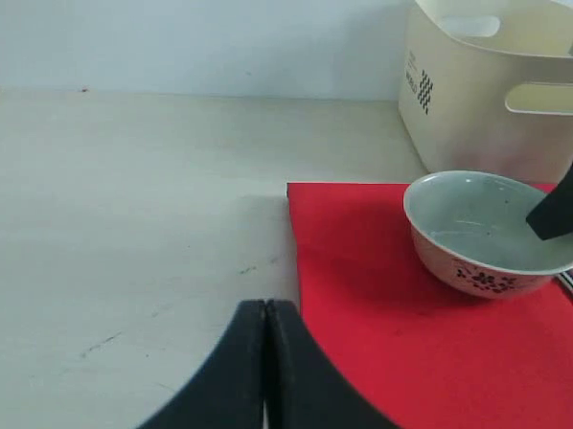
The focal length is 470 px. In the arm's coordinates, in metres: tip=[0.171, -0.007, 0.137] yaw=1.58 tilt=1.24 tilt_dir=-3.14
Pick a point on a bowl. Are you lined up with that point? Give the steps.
Bowl: pixel (475, 241)
Where the gripper would land if it went straight down: below the picture
Gap right in the picture: about 0.176 m
Gap up in the picture: about 0.214 m
Picture right, in the arm's axes = (cos(yaw), sin(yaw)) = (cos(1.58), sin(1.58)) = (-0.009, 1.000)
Picture up, in the arm's axes = (-sin(yaw), cos(yaw)) = (-1.000, -0.009)
Move = gap right * picture right + gap up * picture up = 0.176 * (-0.009, 1.000) + 0.214 * (-1.000, -0.009) = (-0.216, 0.174) m
Goal = tip + move = (0.171, -0.007) + (-0.216, 0.174) = (-0.045, 0.167) m
Distance to move = sqrt((-0.216)^2 + 0.174^2) = 0.277 m
Lined up (within 0.02 m)? 0.277 >= 0.02, so no
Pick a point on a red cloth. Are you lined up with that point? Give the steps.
Red cloth: pixel (469, 372)
Where the gripper would land if it went straight down: below the picture
Gap right in the picture: about 0.132 m
Gap up in the picture: about 0.095 m
Picture right, in the arm's axes = (cos(yaw), sin(yaw)) = (cos(1.58), sin(1.58)) = (-0.009, 1.000)
Picture up, in the arm's axes = (-sin(yaw), cos(yaw)) = (-1.000, -0.009)
Move = gap right * picture right + gap up * picture up = 0.132 * (-0.009, 1.000) + 0.095 * (-1.000, -0.009) = (-0.096, 0.131) m
Goal = tip + move = (0.171, -0.007) + (-0.096, 0.131) = (0.075, 0.124) m
Distance to move = sqrt((-0.096)^2 + 0.131^2) = 0.162 m
Lined up (within 0.02 m)? 0.162 >= 0.02, so no
